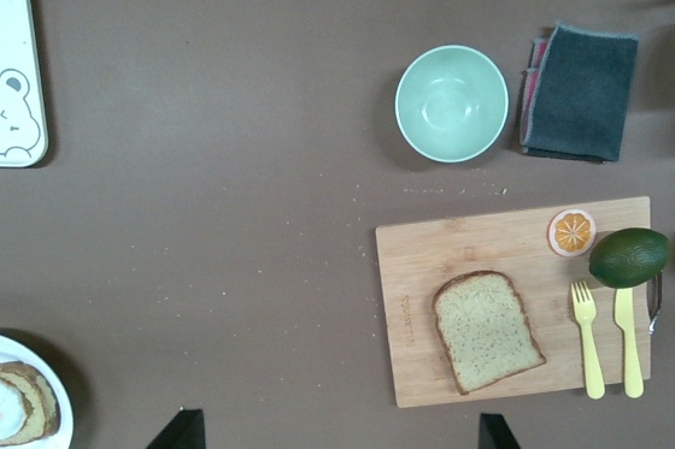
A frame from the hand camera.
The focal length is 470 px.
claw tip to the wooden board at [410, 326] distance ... 425 millimetres
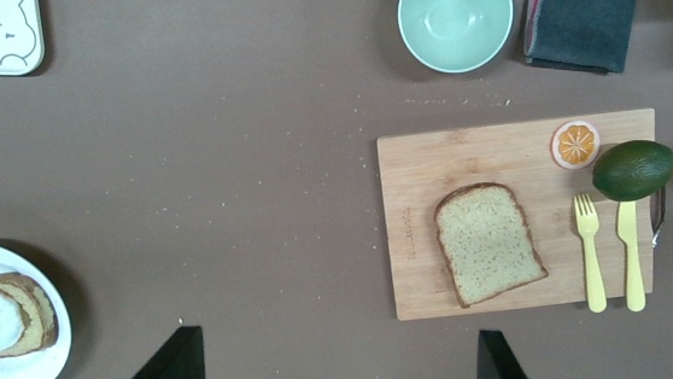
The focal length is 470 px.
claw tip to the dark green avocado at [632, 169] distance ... 446 millimetres
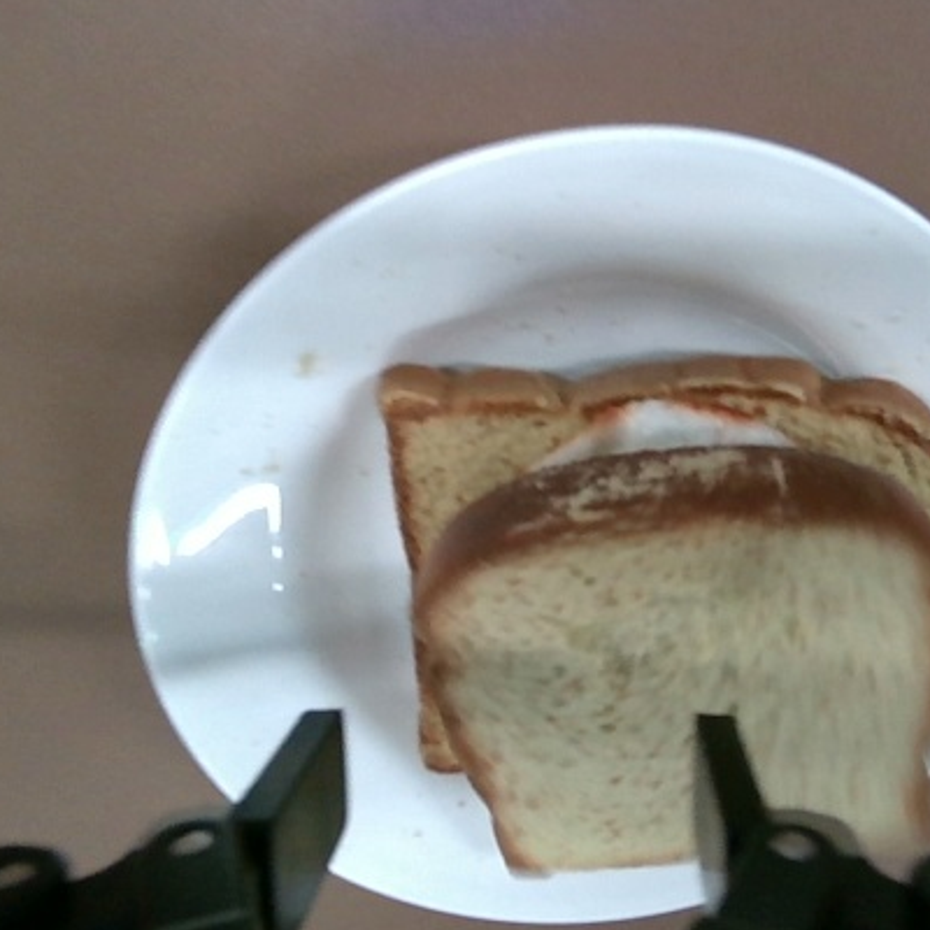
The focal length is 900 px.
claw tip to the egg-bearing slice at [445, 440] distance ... 71 millimetres
